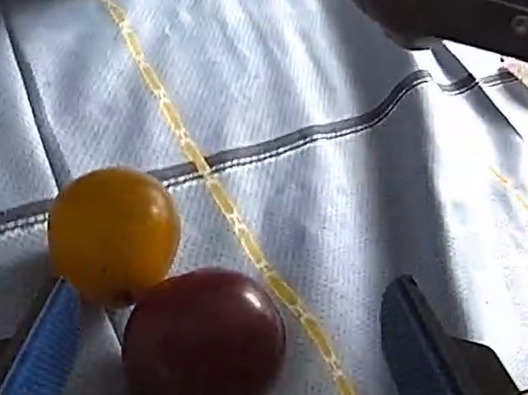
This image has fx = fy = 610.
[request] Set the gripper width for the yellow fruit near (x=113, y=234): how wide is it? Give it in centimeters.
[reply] 3.6
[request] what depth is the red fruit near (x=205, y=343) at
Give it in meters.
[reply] 0.131
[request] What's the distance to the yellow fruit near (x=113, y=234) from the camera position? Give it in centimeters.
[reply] 15.0
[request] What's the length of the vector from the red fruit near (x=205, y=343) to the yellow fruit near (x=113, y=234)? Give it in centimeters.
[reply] 3.7
